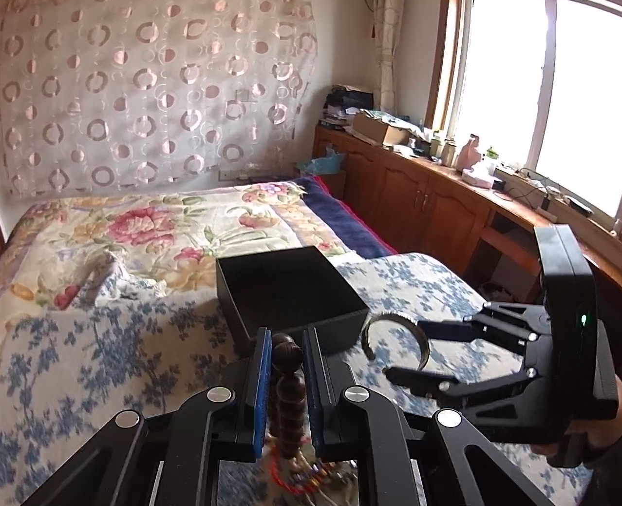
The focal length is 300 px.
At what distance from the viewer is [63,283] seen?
647 mm

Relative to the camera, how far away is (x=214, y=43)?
152.0 cm

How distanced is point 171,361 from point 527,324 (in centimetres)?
32.5

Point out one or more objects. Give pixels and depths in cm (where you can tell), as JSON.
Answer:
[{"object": "bangle", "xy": [392, 317]}, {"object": "open black box", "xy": [288, 291], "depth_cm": 37.1}, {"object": "brown wooden bead bracelet", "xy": [288, 393]}]

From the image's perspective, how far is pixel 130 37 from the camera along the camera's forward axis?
122.6 cm

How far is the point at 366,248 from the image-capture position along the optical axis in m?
1.10

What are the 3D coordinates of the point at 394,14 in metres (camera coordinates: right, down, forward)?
(0.650, -1.729, 1.611)

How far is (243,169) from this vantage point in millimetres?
2098

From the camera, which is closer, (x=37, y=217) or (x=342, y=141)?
(x=37, y=217)

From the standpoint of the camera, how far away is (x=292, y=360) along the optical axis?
110mm

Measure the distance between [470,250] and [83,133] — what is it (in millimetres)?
2324

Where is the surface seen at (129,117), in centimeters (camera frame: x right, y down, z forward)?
(-112.6, -87.7, 150.4)

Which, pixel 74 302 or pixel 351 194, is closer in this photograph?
pixel 74 302

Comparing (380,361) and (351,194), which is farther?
(351,194)

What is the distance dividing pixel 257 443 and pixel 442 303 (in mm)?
412

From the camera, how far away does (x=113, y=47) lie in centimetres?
119.9

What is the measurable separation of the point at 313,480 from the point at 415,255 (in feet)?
1.41

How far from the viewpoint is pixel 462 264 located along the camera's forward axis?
1.36 metres
